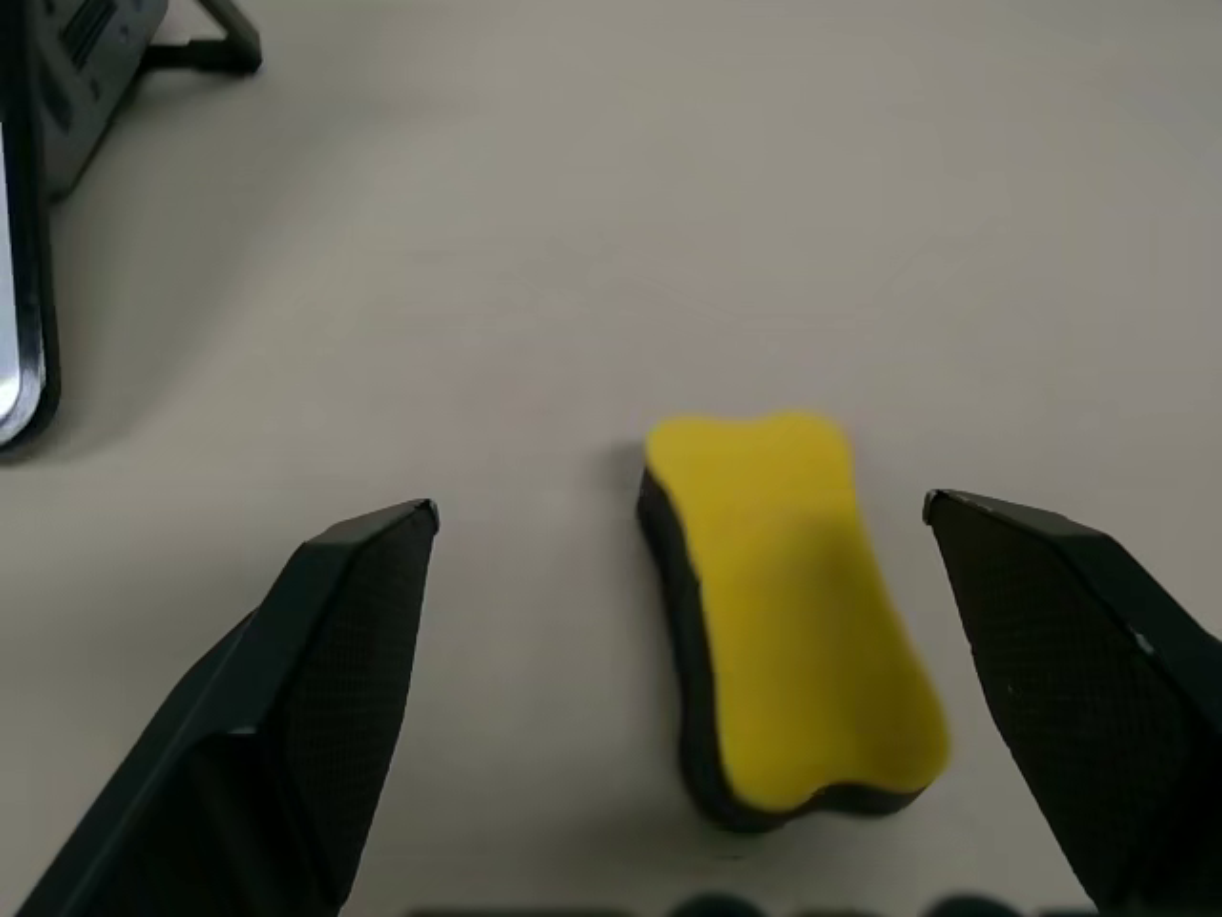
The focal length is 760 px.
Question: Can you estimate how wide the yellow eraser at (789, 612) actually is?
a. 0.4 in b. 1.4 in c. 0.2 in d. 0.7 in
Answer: b

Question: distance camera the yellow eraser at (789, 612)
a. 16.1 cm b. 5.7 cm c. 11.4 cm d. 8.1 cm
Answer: c

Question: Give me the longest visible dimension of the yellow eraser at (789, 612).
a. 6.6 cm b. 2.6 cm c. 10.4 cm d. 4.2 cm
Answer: a

